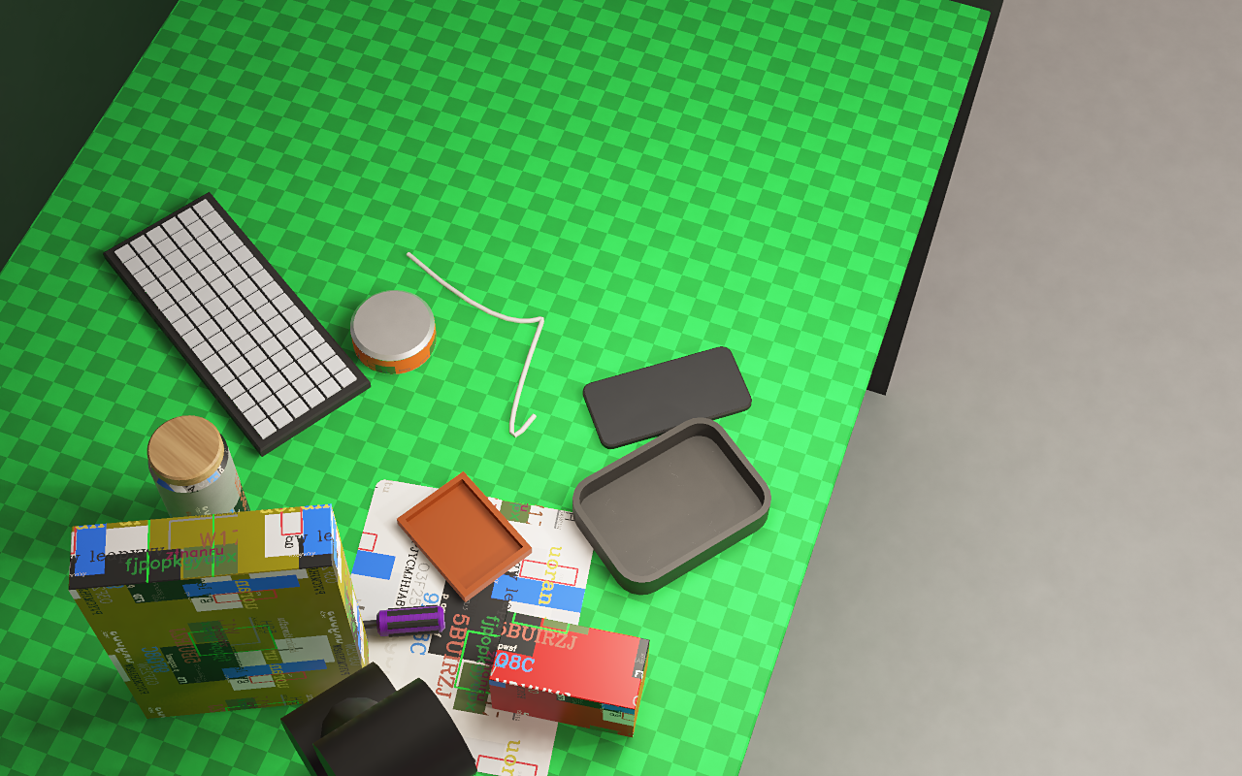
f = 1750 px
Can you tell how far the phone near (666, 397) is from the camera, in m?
1.76 m
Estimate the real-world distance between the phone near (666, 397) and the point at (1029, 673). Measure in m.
1.06 m
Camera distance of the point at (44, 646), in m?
1.62 m
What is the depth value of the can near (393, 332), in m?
1.76 m
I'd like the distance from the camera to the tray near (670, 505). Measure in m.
1.70 m
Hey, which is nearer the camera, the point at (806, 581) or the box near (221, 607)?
the box near (221, 607)
